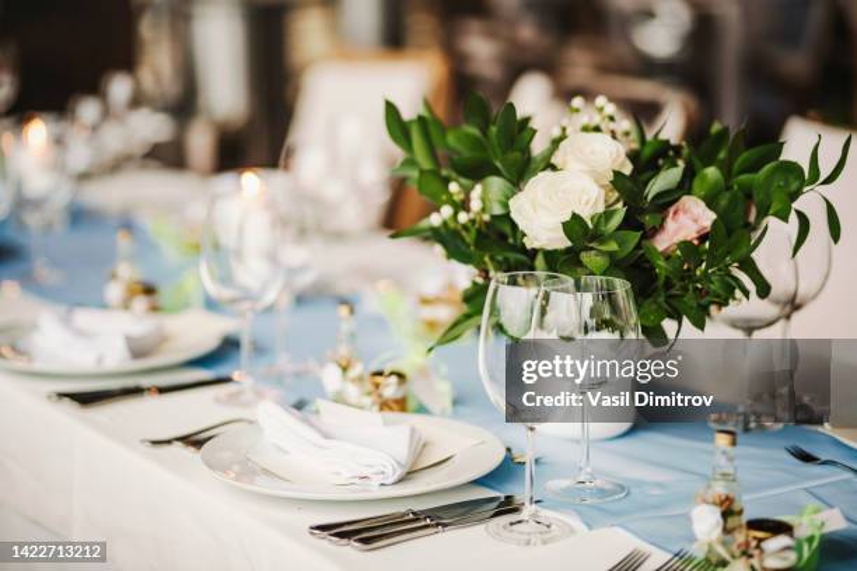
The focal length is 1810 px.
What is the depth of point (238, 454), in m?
1.658
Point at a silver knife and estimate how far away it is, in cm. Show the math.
Pixel: (406, 515)
Edges: (310, 531), (510, 496)
Size in pixels = sqrt((510 - 310)**2 + (531 - 496)**2) = 203 px
Physical size ~ 17.4 cm
Distance = focal length * physical size / size in pixels = 1810 * 17.4 / 203 = 155.1 cm
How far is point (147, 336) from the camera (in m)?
2.037
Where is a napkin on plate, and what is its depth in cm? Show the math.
Pixel: (342, 445)
Edges: (259, 426), (413, 461)
Size in pixels = sqrt((413 - 259)**2 + (461 - 426)**2) = 158 px
Physical size ~ 14.1 cm
Distance = focal length * physical size / size in pixels = 1810 * 14.1 / 158 = 161.5 cm
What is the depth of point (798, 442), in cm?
175.4
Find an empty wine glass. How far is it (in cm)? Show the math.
Pixel: (499, 330)
Edges: (513, 275), (524, 543)
Size in pixels = sqrt((524 - 513)**2 + (543 - 275)**2) = 268 px
Physical size ~ 22.1 cm
Distance = focal length * physical size / size in pixels = 1810 * 22.1 / 268 = 149.3 cm
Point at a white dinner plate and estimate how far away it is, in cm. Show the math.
Pixel: (413, 483)
Edges: (206, 466), (500, 461)
Size in pixels = sqrt((500 - 206)**2 + (466 - 461)**2) = 294 px
Physical size ~ 26.3 cm
Distance = focal length * physical size / size in pixels = 1810 * 26.3 / 294 = 161.9 cm
